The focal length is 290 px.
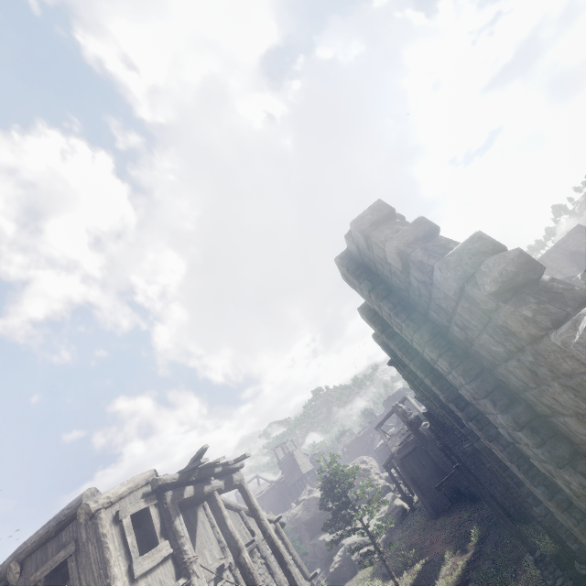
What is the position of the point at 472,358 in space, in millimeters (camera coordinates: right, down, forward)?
(3415, 1249, 5590)

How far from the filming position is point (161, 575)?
730 centimetres

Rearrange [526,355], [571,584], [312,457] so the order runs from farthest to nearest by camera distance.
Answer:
[312,457]
[571,584]
[526,355]

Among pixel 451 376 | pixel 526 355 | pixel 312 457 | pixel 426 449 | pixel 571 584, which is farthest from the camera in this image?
pixel 312 457

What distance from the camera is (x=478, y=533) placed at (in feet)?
57.7

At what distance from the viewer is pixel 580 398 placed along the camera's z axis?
344 cm

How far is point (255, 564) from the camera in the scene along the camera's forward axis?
12875 millimetres

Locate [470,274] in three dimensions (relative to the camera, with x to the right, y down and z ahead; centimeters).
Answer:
(225, -24, 371)

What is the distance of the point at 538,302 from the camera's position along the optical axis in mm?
3143

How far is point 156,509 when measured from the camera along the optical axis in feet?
27.8

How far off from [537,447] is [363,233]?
4588mm

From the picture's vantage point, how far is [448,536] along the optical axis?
20.2m

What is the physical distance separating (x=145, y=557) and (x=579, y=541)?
14426mm

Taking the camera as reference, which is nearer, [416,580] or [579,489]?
[579,489]

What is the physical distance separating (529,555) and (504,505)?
5.65 metres

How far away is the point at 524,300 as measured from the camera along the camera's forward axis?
322 cm

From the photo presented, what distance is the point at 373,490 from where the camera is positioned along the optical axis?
122 ft

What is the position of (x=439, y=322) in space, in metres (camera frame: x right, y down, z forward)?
(2.82, 0.57, 5.62)

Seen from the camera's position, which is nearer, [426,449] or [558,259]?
[426,449]

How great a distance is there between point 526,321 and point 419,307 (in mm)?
2762

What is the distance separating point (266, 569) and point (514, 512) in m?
13.5

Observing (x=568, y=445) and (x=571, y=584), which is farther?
(x=571, y=584)

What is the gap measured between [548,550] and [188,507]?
15.9 m
